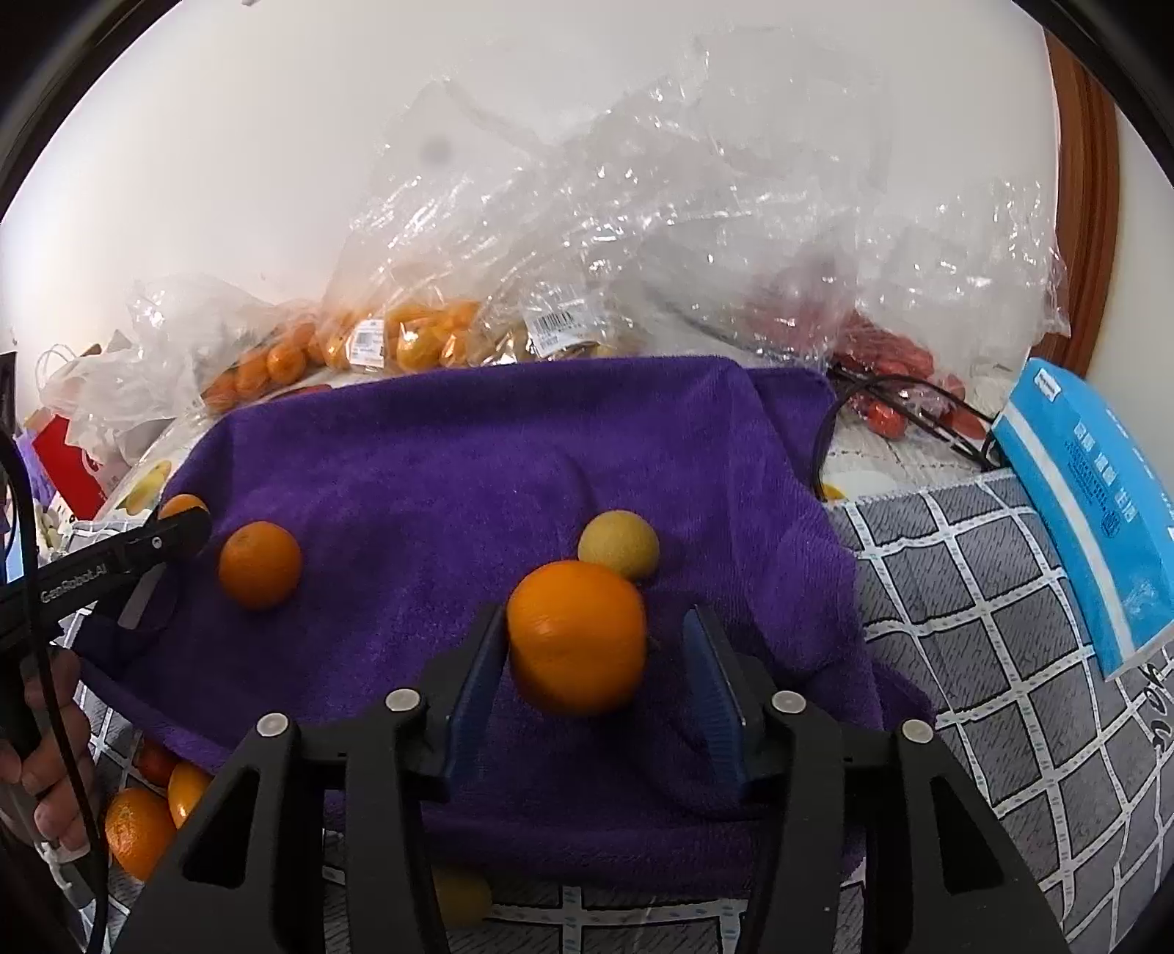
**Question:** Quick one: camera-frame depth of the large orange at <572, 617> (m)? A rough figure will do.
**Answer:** 0.10 m

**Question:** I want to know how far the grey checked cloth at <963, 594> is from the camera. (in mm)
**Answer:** 134 mm

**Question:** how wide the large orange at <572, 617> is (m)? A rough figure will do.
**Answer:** 0.03 m

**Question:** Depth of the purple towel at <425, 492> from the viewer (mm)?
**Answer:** 204 mm

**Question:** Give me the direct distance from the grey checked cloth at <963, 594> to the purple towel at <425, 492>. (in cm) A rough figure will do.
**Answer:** 24 cm

